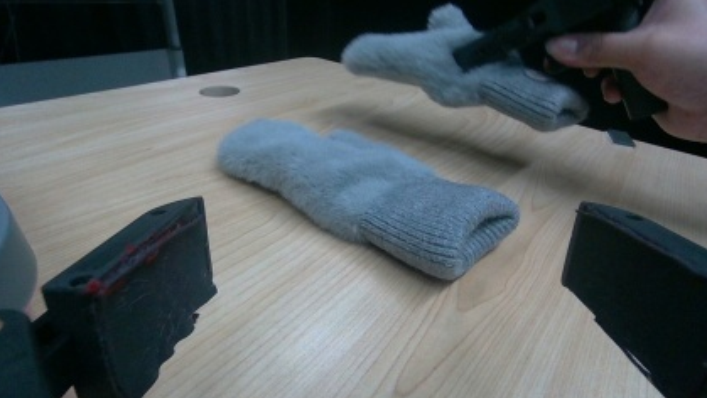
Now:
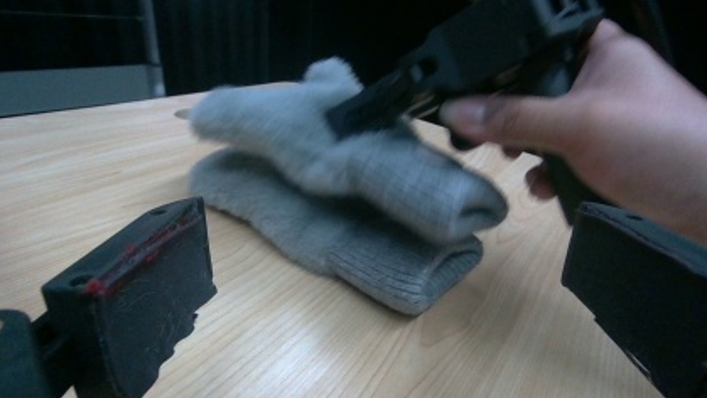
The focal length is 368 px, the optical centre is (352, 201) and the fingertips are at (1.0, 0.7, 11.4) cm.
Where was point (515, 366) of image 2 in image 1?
[556, 330]
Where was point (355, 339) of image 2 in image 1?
[389, 305]
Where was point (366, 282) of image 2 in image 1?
[401, 247]
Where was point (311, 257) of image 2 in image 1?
[343, 224]
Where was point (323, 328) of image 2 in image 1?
[355, 295]
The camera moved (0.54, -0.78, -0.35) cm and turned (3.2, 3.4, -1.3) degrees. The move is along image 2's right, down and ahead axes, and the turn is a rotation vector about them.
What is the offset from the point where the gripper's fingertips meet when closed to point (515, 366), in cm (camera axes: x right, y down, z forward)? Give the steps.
Match in image 1: (556, 330)
Lens distortion: small
With the camera's turn undone = (556, 330) rotated by (-3.2, -3.4, 1.3) degrees = (529, 354)
Parallax in x = 529 - 515 = 14 px
Pixels from centre = 529 - 352 = 177 px
Depth = (focal length * move right - pixels from centre * move ahead) / parallax = (368 * 0.54 - 177 * (-0.35)) / 14 = (198.72 - (-61.95)) / 14 = 260.67 / 14 = 18.6 cm
Right of the camera ≈ 8.3 cm
Down from the camera ≈ 8.5 cm
From the fingertips = (right, down, depth) - fingertips = (8.3, 8.5, 18.6) - (1.0, 0.7, 11.4) = (7.3, 7.8, 7.2) cm
Between the fingers? no
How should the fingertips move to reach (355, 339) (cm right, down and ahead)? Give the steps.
Match in image 1: (389, 305)
Lens distortion: small, but the parallax is too slight for a reliable depth
Estimated depth ≈ 18.6 cm
Right of the camera = (x - centre x) * depth / focal length = (355 - 352) * 18.6 / 368 = 0.2 cm
Down from the camera = (y - centre y) * depth / focal length = (339 - 201) * 18.6 / 368 = 7.0 cm
From the fingertips = (right, down, depth) - fingertips = (0.2, 7.0, 18.6) - (1.0, 0.7, 11.4) = (-0.8, 6.3, 7.2) cm
Between the fingers? no
